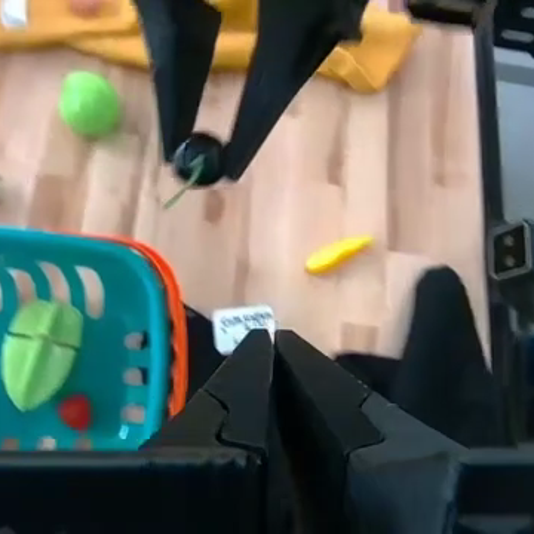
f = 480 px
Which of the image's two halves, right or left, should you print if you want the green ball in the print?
left

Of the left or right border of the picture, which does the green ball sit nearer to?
left

